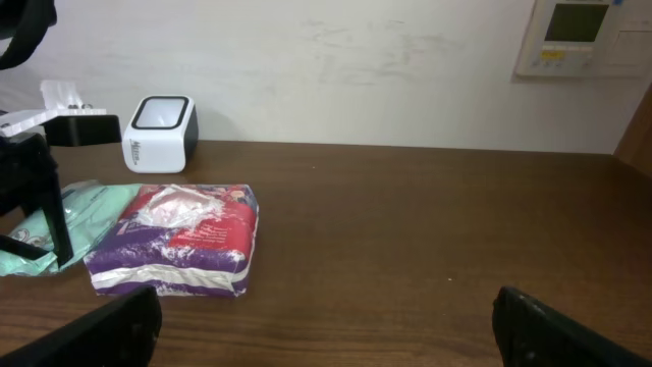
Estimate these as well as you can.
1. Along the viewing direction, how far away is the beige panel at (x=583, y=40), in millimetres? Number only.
543
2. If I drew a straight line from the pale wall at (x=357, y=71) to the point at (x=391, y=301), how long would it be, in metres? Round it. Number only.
0.40
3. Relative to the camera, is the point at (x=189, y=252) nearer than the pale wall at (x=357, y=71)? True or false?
True.
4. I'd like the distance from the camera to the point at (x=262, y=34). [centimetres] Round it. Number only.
54
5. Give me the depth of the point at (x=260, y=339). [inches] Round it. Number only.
11
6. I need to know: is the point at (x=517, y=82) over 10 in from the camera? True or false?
True.
